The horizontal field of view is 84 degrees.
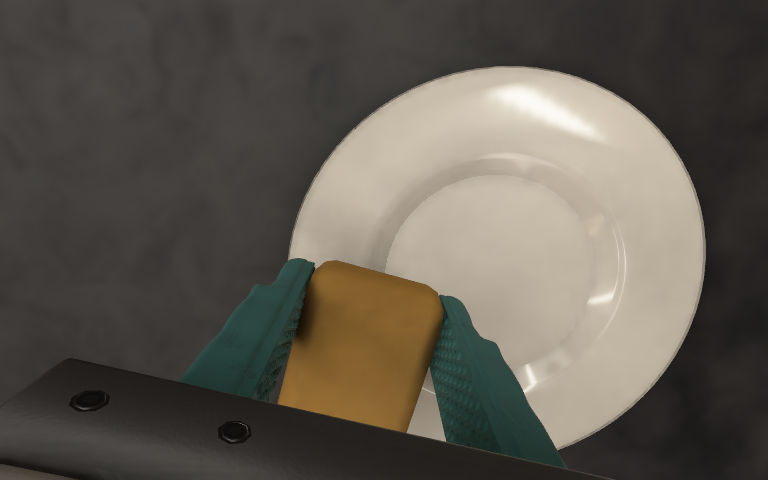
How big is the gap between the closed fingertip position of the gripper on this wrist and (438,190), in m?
0.08

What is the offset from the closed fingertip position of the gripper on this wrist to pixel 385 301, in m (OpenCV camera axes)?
(0.006, -0.005, -0.029)

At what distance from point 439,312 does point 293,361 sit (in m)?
0.06

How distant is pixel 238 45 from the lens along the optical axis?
21.1 cm

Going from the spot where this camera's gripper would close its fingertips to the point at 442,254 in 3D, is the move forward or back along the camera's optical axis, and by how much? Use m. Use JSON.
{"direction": "forward", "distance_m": 0.051}

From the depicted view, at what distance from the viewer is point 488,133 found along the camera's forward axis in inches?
8.20

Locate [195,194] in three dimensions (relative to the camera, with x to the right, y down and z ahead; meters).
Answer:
(-0.101, -0.024, 0.230)

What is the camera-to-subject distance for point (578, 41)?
213 millimetres

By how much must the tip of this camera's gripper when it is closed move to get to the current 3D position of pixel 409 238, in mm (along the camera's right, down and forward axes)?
(19, -28, 48)

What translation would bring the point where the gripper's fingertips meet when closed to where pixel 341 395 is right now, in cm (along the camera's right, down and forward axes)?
(-1.0, 3.1, -2.3)

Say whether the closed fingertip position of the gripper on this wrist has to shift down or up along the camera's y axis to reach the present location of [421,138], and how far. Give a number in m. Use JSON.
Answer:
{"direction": "up", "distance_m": 0.077}

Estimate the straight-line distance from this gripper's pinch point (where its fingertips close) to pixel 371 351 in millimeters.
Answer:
31

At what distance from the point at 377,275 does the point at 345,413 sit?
54mm

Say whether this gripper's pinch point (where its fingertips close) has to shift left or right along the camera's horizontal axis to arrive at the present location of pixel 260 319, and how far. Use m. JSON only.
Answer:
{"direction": "left", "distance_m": 0.028}

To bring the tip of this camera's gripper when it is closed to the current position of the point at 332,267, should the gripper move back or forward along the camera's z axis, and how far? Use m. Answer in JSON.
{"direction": "back", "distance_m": 0.024}

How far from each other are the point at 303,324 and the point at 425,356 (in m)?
0.05

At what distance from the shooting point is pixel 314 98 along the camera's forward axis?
21.8cm

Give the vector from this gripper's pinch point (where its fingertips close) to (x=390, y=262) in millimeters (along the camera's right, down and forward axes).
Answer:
(9, -15, 51)

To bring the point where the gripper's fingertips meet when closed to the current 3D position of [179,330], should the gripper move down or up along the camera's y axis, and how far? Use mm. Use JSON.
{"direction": "down", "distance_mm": 26}

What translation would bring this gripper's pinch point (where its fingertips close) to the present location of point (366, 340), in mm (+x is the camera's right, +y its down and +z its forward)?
(-1, 9, -29)
